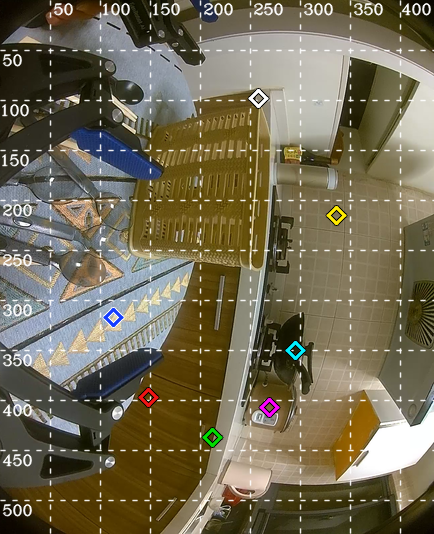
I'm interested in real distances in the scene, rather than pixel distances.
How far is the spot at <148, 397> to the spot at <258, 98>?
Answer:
111.5 centimeters
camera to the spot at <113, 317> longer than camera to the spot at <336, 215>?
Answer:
No
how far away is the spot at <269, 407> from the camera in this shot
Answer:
78.0 centimeters
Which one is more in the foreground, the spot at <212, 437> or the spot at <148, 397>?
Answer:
The spot at <212, 437>
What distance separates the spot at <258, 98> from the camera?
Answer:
48.9 centimeters
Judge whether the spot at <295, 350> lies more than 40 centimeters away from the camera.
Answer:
Yes
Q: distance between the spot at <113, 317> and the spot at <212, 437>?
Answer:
62.1 centimeters
